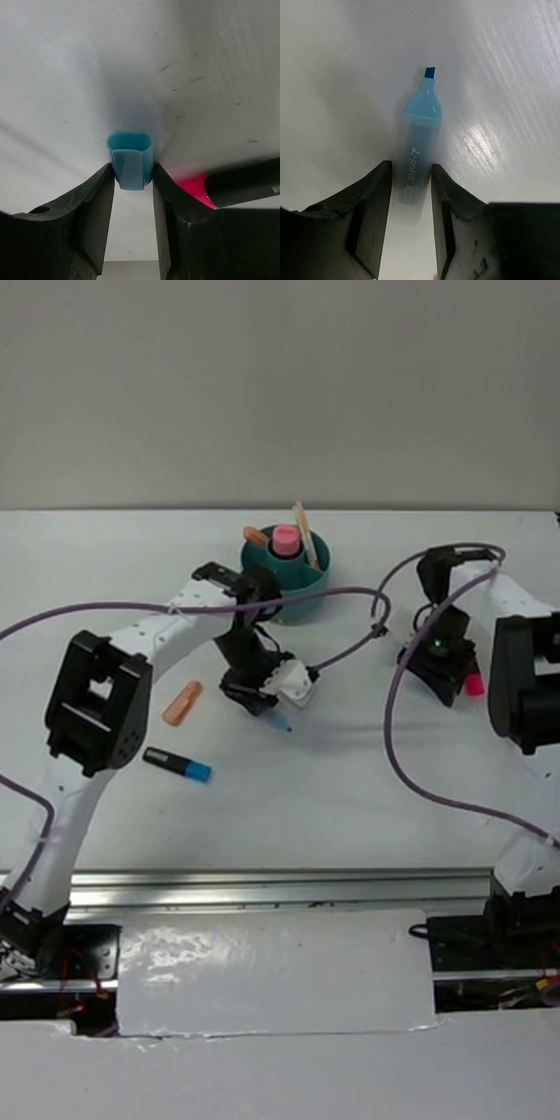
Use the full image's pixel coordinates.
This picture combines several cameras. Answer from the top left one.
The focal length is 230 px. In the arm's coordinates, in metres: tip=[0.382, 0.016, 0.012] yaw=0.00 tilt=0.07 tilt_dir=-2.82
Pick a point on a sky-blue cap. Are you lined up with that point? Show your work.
Sky-blue cap: pixel (130, 156)
Where the gripper would land: (132, 167)
Offset right in the image ≈ 0.001 m
Offset up in the image ≈ 0.031 m
Image right, in the arm's axes = (cos(yaw), sin(yaw)) = (cos(0.00), sin(0.00)) = (1.000, 0.000)
Image up, in the arm's axes = (-sin(yaw), cos(yaw)) = (0.000, 1.000)
Move = offset right × image right + offset up × image up = 0.001 × (1.000, 0.000) + 0.031 × (0.000, 1.000) = (0.001, 0.031) m
Target = tip + move = (0.382, 0.016) + (0.001, 0.031) = (0.383, 0.047) m
Distance to move = √(0.001² + 0.031²) = 0.031 m
Lined up (within 0.02 m)? 0.031 ≥ 0.02, so no
